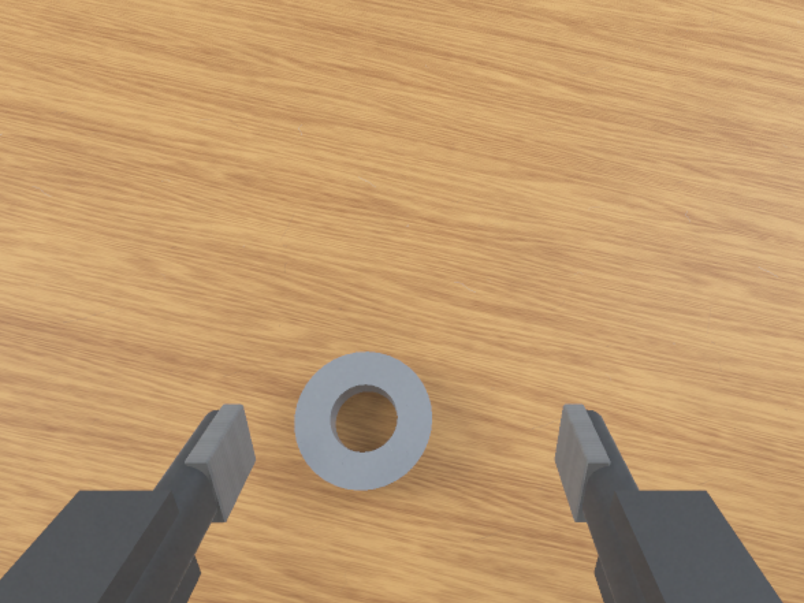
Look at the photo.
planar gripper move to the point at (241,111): left: 11.4cm; up: 9.2cm
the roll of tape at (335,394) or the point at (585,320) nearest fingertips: the roll of tape
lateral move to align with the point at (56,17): left: 24.6cm
